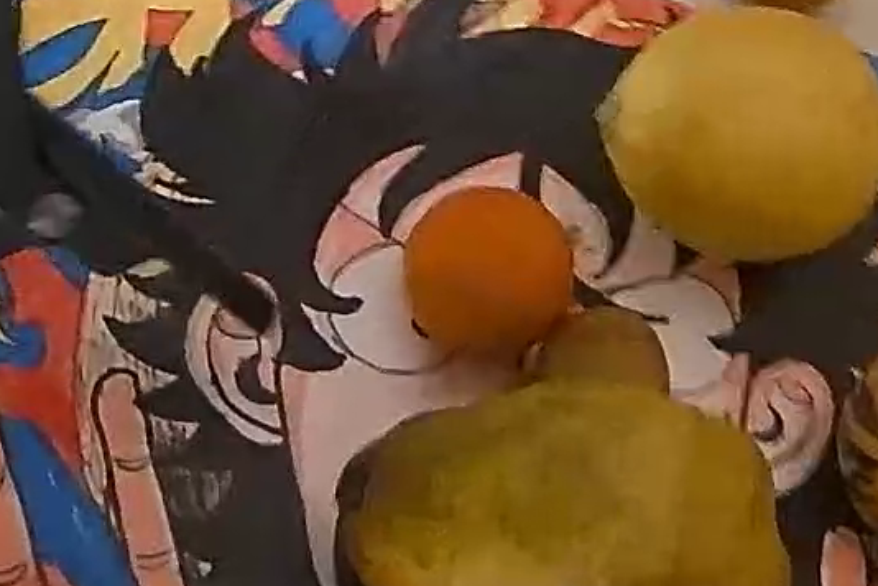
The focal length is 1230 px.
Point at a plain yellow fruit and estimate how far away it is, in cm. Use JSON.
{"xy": [750, 127], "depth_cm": 23.9}
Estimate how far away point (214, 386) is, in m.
0.221
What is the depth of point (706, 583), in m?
0.181
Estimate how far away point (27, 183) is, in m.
0.161
